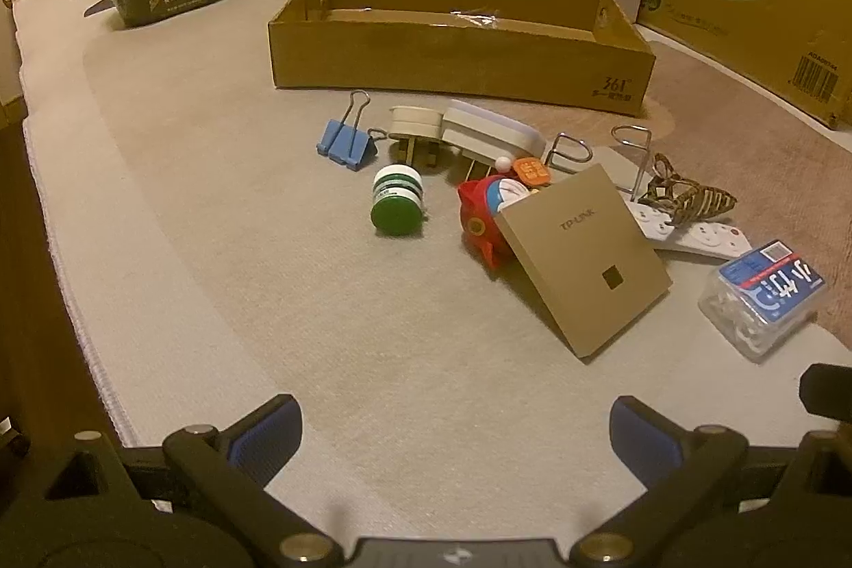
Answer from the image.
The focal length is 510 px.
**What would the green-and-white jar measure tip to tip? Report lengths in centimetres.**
4.4 centimeters

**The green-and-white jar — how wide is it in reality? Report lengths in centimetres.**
3.0 centimeters

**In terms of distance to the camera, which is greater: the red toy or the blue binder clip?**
the blue binder clip

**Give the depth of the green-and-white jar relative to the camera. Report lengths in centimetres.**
28.7 centimeters

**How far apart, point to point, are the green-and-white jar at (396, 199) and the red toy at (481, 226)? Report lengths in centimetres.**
5.1 centimeters

